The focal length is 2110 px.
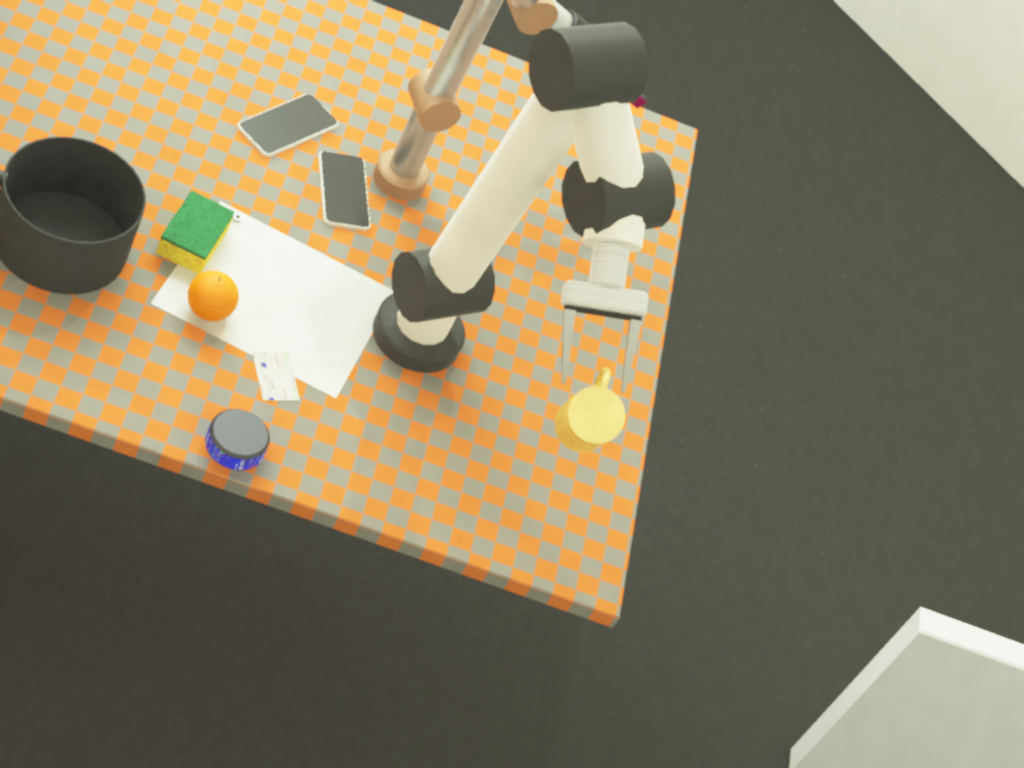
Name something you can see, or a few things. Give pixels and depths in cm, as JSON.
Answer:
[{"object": "card", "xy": [275, 376], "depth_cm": 302.3}, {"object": "mug", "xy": [590, 416], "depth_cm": 271.6}]

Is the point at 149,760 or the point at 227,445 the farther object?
the point at 149,760

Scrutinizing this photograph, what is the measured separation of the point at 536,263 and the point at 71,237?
74.0cm

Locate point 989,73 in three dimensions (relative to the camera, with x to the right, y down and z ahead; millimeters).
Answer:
(1208, -785, 5339)

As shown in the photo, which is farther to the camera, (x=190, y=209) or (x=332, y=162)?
(x=332, y=162)

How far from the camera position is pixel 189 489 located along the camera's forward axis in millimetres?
3927

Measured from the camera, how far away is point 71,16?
10.925 feet

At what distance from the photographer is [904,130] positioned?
5.36 metres

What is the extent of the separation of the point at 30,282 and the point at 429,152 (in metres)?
0.74

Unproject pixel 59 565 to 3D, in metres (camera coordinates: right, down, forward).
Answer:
(-0.800, 0.321, 3.731)

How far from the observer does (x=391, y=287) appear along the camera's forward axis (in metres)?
3.21

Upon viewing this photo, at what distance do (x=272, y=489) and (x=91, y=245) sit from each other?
0.42 m

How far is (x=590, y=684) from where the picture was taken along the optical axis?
156.27 inches

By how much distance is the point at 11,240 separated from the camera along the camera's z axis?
9.634 ft

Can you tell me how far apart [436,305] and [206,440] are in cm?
38.2

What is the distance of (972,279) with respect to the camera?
5092mm

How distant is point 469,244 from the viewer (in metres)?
2.93

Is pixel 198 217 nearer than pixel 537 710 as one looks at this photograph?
Yes
